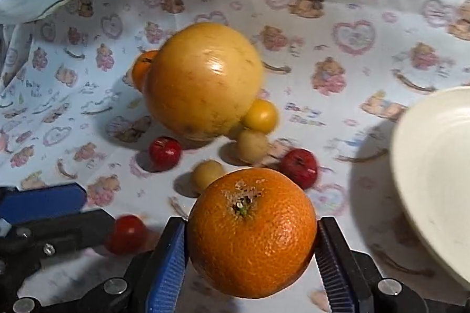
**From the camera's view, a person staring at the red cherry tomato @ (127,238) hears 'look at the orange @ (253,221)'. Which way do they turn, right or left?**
Right

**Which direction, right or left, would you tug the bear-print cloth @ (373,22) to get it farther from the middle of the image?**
Right

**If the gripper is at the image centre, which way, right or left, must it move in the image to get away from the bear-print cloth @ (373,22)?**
Left

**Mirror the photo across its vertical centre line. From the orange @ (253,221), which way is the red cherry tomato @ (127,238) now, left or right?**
Right

